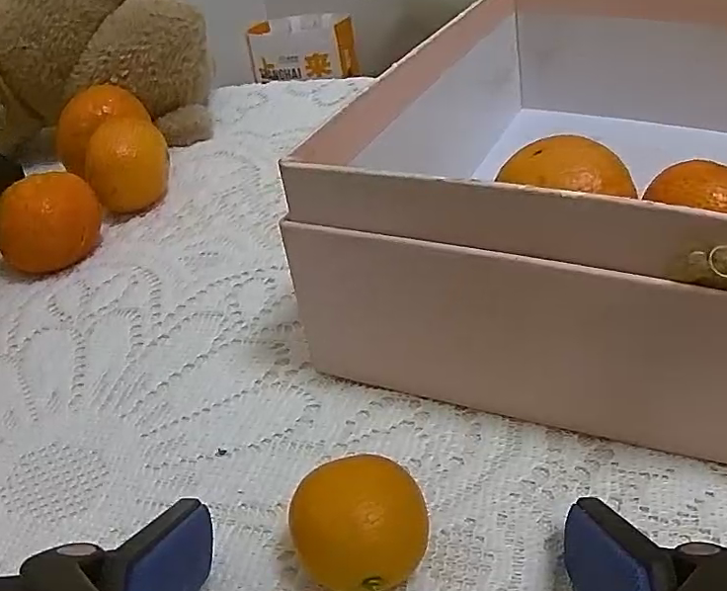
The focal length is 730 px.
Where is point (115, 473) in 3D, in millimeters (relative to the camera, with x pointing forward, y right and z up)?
(199, -71, -50)

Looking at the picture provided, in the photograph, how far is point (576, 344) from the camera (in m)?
0.177

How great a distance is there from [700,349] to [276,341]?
0.435 ft

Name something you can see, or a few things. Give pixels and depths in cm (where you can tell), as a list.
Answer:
- small round orange (358,525): 14.6 cm
- white lace-covered tabletop (1,464)

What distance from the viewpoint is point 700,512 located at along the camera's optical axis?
163 millimetres

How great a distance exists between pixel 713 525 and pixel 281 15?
190.1cm

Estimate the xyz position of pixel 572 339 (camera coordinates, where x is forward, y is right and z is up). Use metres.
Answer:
(0.177, 0.051, -0.010)

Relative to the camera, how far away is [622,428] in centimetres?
18.2

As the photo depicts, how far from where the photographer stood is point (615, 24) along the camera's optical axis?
318 millimetres

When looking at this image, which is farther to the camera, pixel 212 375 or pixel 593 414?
pixel 212 375

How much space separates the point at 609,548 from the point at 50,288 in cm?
24.8

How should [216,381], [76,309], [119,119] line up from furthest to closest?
1. [119,119]
2. [76,309]
3. [216,381]

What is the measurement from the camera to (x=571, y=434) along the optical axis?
19.1cm

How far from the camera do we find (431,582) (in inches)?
6.26

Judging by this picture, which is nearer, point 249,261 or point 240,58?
point 249,261

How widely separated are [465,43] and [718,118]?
0.133 metres

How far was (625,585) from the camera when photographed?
0.101 meters

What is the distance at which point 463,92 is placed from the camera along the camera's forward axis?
290 millimetres
